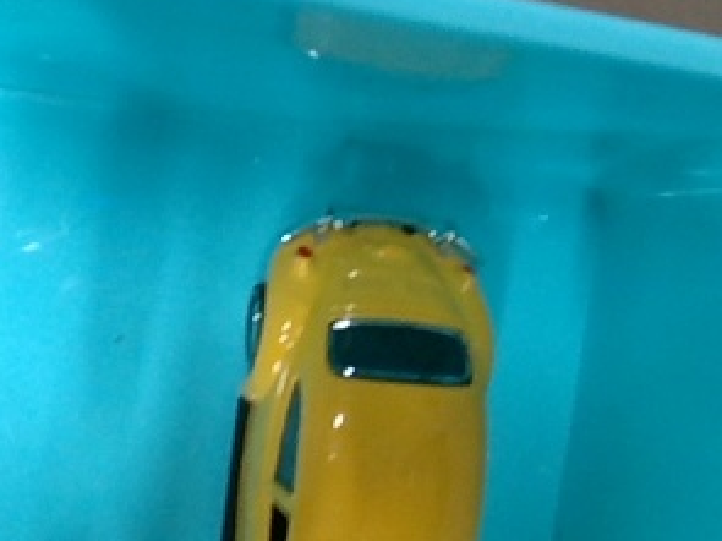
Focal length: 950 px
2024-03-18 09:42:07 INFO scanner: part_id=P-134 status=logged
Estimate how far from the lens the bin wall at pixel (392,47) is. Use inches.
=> Approx. 4.2 inches.
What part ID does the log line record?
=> The log line records part ID P-134.
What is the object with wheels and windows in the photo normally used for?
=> It is a toy car, normally used for play or for display in a collection.
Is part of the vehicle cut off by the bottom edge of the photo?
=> Yes, the vehicle runs out of view at the bottom edge.
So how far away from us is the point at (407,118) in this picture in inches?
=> Approx. 6.3 inches.
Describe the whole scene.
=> A shiny yellow toy car, shaped like a classic Beetle, sits in a glossy turquoise container. It is seen from above, with its dark window and silvery bumper visible and its other end out of view. A small strip of brown surface shows beyond the container in the top right corner.
